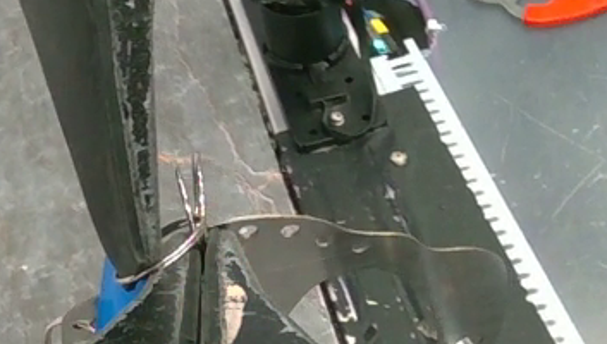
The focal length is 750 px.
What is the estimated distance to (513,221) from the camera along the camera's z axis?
1.627 ft

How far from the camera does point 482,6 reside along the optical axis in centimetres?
61.6

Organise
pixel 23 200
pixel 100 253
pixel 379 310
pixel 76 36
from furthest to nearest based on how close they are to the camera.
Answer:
1. pixel 23 200
2. pixel 100 253
3. pixel 379 310
4. pixel 76 36

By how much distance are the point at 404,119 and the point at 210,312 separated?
0.46 m

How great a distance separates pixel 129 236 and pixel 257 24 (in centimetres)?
52.6

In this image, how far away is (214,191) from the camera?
53.1 cm

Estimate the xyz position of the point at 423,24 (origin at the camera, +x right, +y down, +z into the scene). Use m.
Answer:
(0.093, -0.117, 0.605)

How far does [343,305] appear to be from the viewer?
0.47 m

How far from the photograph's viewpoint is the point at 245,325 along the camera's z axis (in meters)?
0.10

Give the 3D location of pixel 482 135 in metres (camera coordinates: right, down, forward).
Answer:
(0.123, -0.026, 0.540)

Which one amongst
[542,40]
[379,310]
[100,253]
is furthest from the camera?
[542,40]

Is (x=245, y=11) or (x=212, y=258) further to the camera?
(x=245, y=11)

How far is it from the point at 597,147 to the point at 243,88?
0.26 metres

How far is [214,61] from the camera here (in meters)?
0.61

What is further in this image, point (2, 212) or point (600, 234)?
point (2, 212)

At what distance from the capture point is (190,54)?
61.9cm

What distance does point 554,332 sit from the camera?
45.0cm

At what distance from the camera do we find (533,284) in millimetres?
468

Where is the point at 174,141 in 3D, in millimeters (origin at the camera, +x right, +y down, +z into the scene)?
(-100, -23, 563)

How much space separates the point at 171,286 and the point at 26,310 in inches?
16.36

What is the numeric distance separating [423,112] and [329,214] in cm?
10.9

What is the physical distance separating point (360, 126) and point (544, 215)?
0.14 m

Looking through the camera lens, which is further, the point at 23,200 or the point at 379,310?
the point at 23,200
